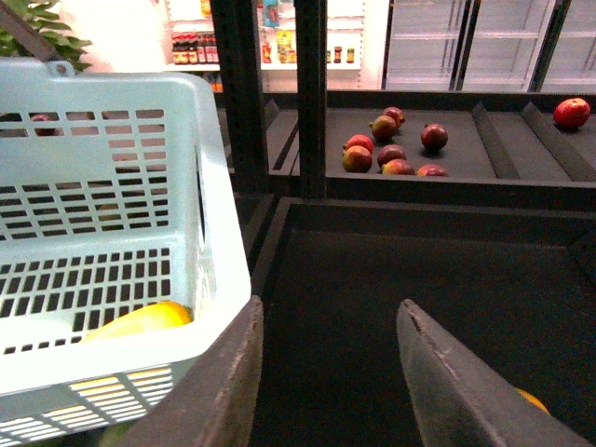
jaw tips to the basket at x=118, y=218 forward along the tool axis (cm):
30
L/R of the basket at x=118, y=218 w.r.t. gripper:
left
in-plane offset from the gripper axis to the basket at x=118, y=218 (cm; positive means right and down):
(-22, 14)
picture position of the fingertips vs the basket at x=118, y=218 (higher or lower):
lower
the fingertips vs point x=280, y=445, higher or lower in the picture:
higher
